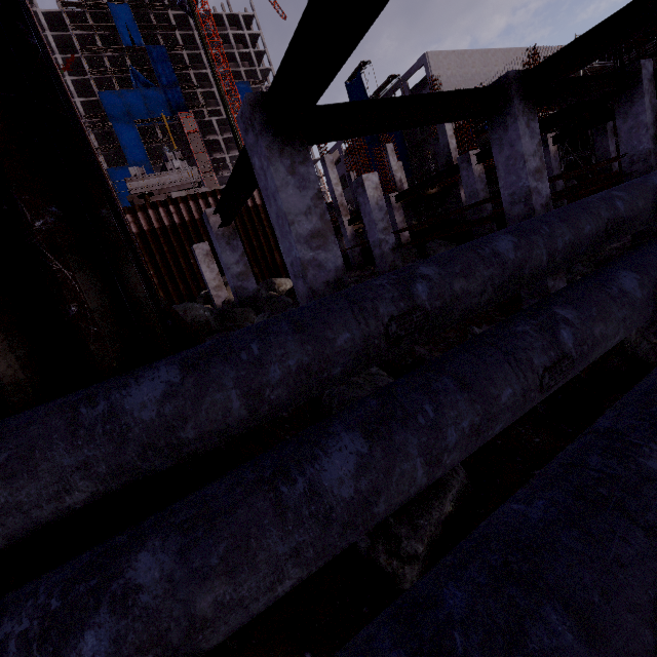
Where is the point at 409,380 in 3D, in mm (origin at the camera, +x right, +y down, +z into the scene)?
(553, 356, 2256)

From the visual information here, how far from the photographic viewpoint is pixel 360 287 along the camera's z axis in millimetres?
2635

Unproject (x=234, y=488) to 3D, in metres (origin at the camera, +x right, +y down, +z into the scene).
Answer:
(-0.49, 0.83, 1.70)

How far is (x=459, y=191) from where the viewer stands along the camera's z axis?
1902 cm

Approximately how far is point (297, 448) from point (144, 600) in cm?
90

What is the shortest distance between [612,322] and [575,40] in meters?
5.23

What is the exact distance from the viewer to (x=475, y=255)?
9.83ft

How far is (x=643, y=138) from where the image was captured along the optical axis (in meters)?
8.31

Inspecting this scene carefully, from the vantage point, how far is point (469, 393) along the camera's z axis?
2.14m

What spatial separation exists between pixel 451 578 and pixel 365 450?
693 mm

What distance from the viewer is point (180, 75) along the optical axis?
2918 inches

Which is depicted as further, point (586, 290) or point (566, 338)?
point (586, 290)

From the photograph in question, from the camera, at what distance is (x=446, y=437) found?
1998 mm

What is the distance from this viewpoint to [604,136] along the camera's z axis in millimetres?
16547

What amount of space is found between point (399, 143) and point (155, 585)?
150 feet

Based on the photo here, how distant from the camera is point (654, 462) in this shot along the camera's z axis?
1.48m

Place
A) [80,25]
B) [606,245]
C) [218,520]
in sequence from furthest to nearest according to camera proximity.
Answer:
[80,25] > [606,245] > [218,520]

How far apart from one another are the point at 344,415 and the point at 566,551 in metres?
1.18

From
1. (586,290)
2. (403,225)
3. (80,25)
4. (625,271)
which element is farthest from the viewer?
(80,25)

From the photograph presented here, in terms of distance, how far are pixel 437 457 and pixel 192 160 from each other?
270 ft

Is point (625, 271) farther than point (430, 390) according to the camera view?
Yes

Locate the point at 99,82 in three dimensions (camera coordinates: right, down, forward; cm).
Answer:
(-4776, -5117, 6838)

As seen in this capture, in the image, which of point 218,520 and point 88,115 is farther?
point 88,115
